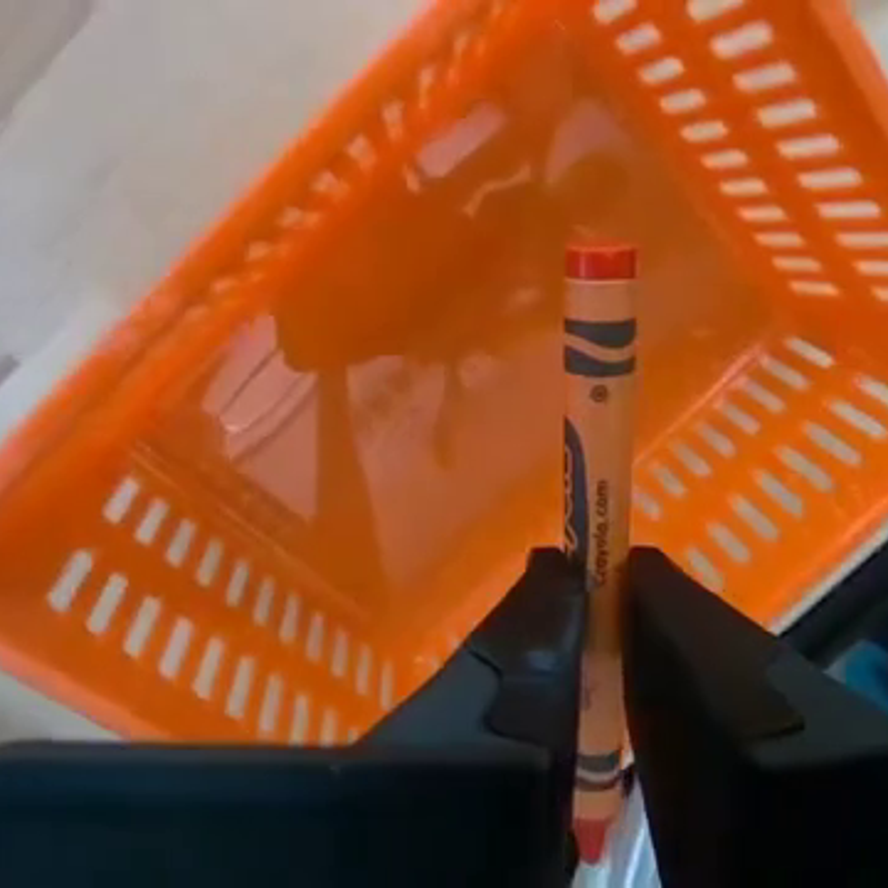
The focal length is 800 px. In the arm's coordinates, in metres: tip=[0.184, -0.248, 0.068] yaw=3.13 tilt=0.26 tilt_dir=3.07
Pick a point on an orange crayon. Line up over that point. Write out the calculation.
Orange crayon: pixel (593, 420)
Spot straight below the gripper: (483, 412)
Error right in the picture ~ -0.005 m (measured in the arm's xy plane; from this camera angle, the point appears right of the landing spot)
Error up in the picture ~ 0.028 m
Picture right, in the arm's axes = (cos(yaw), sin(yaw)) = (cos(3.13), sin(3.13)) = (-1.000, 0.012)
Picture up, in the arm's axes = (-sin(yaw), cos(yaw)) = (-0.012, -1.000)
Move = error right * picture right + error up * picture up = -0.005 * (-1.000, 0.012) + 0.028 * (-0.012, -1.000) = (0.005, -0.028) m
Target = tip + move = (0.184, -0.248) + (0.005, -0.028) = (0.189, -0.276) m
Length of the move = sqrt(0.005**2 + (-0.028)**2) = 0.028 m
Already lined up (within 0.02 m)? 0.028 >= 0.02, so no
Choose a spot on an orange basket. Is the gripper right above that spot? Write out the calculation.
Orange basket: pixel (822, 149)
Spot straight below the gripper: (483, 412)
Error right in the picture ~ 0.049 m
Error up in the picture ~ 0.057 m
Picture right, in the arm's axes = (cos(yaw), sin(yaw)) = (cos(3.13), sin(3.13)) = (-1.000, 0.012)
Picture up, in the arm's axes = (-sin(yaw), cos(yaw)) = (-0.012, -1.000)
Move = error right * picture right + error up * picture up = 0.049 * (-1.000, 0.012) + 0.057 * (-0.012, -1.000) = (-0.050, -0.056) m
Target = tip + move = (0.184, -0.248) + (-0.050, -0.056) = (0.134, -0.304) m
Length of the move = sqrt((-0.050)**2 + (-0.056)**2) = 0.075 m
Lined up (within 0.02 m)? 0.075 >= 0.02, so no
